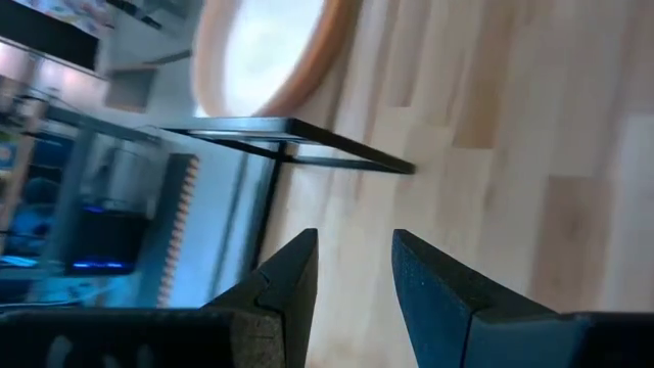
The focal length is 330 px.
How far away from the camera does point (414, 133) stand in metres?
0.355

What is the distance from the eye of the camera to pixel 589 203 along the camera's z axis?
249 mm

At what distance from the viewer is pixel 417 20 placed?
38.2 cm

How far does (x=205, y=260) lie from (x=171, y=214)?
0.640m

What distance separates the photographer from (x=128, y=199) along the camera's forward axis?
9.566 feet

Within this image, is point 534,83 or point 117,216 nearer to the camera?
point 534,83

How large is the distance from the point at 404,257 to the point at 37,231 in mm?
3441

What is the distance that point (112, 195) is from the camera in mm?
2871

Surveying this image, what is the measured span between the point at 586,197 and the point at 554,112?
75 mm

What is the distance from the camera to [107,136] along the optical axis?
2845 mm

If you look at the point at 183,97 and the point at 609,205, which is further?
the point at 183,97

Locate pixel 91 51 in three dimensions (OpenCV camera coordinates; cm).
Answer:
(-295.2, -168.0, 406.5)

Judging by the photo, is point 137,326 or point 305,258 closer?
point 137,326

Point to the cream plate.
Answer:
[266,56]

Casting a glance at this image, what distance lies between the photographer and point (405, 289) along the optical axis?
0.092 meters

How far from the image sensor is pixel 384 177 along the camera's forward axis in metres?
0.367

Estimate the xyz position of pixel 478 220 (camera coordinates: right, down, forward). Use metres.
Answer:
(0.134, 0.030, 0.296)

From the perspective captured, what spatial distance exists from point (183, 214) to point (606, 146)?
2.507 metres
